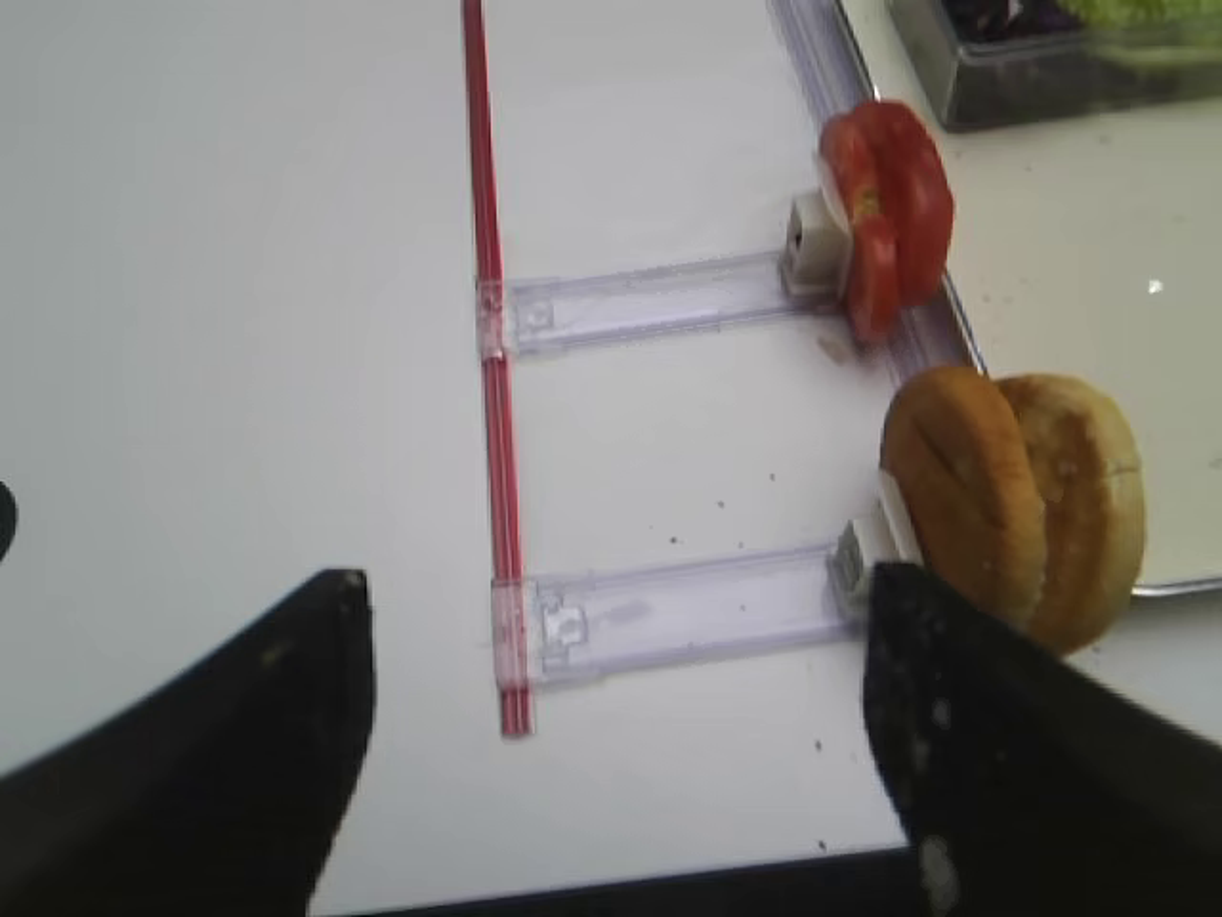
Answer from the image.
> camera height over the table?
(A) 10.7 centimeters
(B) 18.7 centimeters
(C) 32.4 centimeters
(C) 32.4 centimeters
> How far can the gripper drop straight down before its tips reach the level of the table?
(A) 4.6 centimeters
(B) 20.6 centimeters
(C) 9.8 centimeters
(B) 20.6 centimeters
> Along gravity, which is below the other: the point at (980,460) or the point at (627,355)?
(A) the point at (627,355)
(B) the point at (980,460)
(A) the point at (627,355)
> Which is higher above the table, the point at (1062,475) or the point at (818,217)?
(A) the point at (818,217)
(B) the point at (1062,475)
(B) the point at (1062,475)
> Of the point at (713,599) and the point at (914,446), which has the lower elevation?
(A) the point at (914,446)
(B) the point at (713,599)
(B) the point at (713,599)
